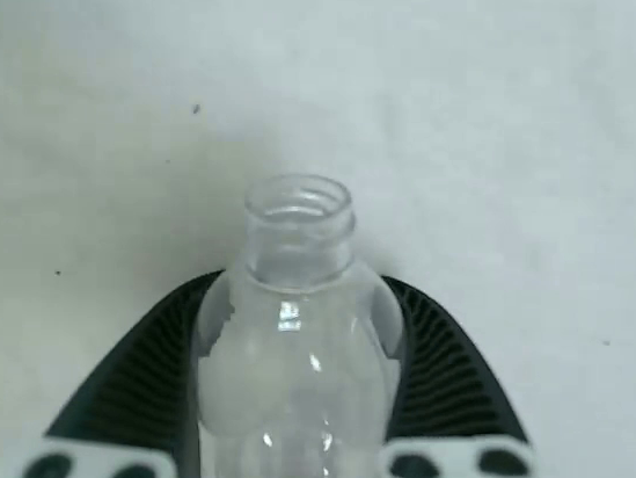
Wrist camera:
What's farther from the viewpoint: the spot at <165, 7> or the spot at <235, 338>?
The spot at <235, 338>.
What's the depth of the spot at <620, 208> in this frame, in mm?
127 mm.
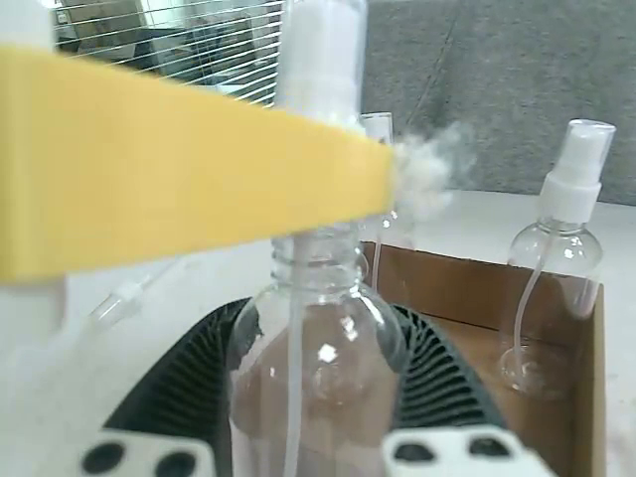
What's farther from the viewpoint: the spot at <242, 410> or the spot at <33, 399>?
The spot at <33, 399>.
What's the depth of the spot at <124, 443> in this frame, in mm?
76 mm.
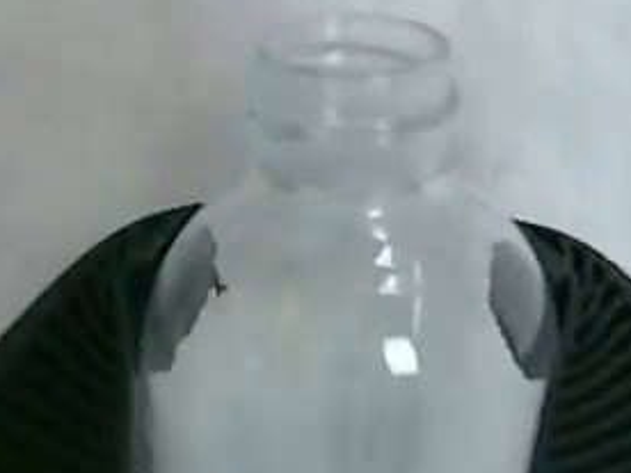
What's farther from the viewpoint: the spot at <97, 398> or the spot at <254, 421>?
The spot at <254, 421>.
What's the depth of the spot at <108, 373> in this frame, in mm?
109 mm.
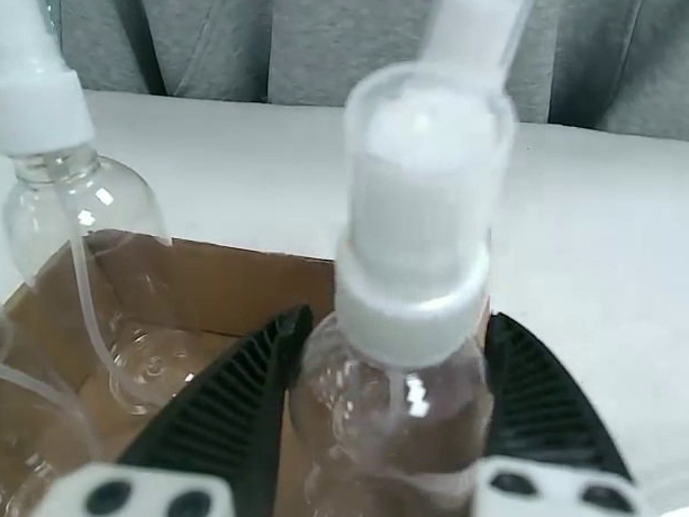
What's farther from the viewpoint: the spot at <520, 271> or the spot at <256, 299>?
The spot at <520, 271>.
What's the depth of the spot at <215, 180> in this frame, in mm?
344 mm.
